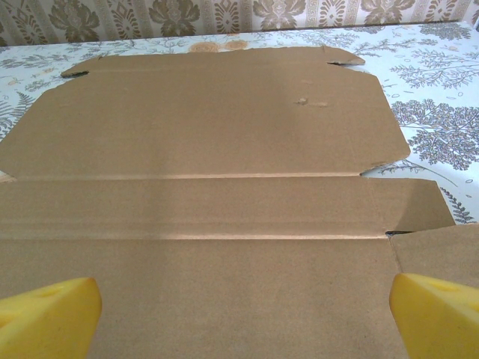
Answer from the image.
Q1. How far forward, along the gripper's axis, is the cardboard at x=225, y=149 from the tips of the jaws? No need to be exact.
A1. 6 inches

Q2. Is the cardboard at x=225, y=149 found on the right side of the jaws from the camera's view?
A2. no

